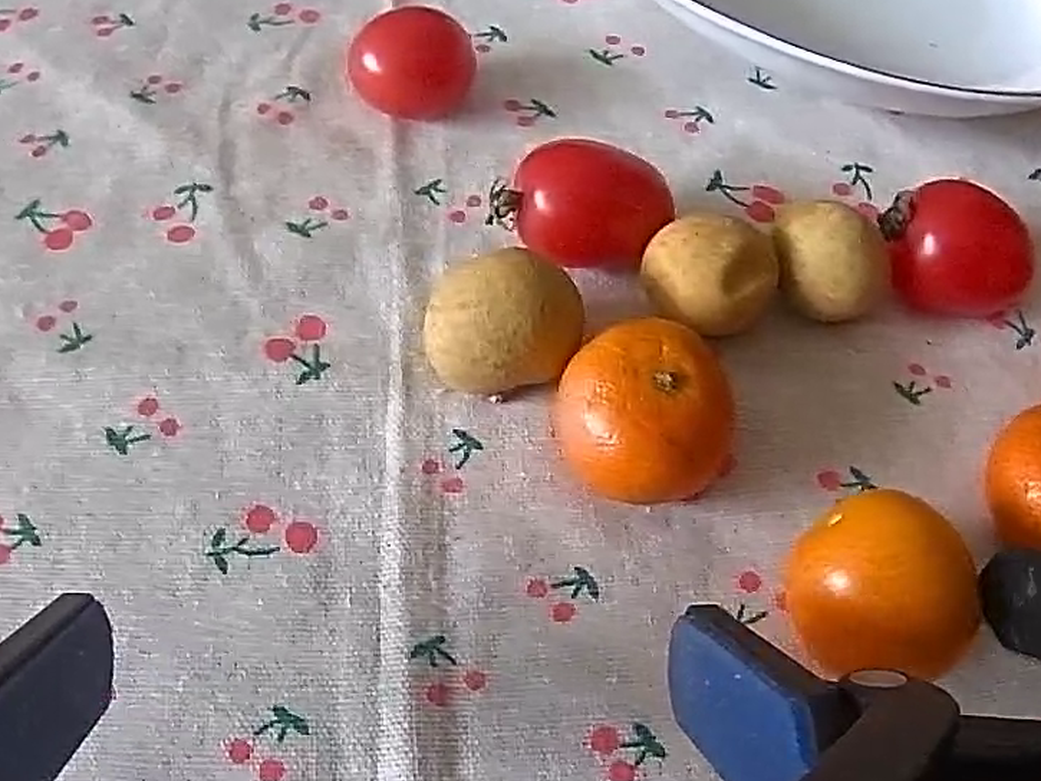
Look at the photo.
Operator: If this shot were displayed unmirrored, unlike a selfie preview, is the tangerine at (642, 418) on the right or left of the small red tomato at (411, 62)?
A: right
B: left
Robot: A
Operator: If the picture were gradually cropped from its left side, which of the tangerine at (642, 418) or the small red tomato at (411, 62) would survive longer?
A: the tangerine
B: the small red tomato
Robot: A
